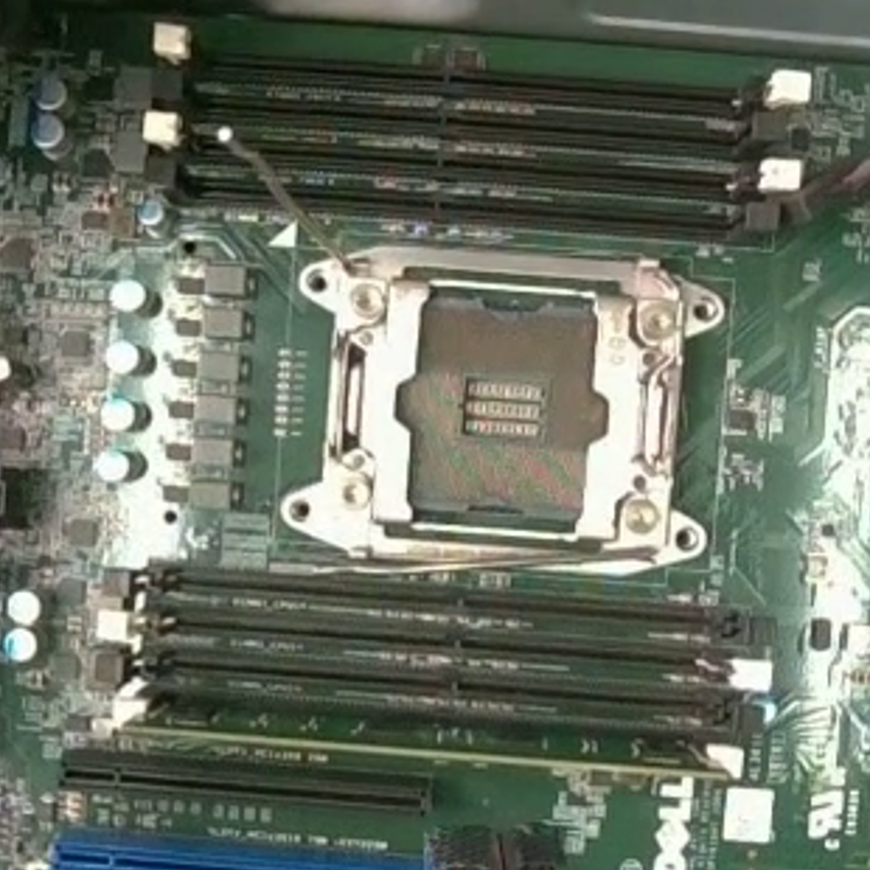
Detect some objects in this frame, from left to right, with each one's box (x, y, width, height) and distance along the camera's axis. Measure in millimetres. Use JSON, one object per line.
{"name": "black RAM slot", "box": [62, 749, 370, 68], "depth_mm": 267}
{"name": "black RAM slot", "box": [180, 180, 552, 61], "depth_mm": 268}
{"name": "black RAM slot", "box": [185, 146, 547, 62], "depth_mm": 267}
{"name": "black RAM slot", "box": [191, 81, 556, 71], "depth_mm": 267}
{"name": "black RAM slot", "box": [202, 56, 547, 59], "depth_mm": 266}
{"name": "silver CPU socket", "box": [281, 247, 443, 328], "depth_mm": 268}

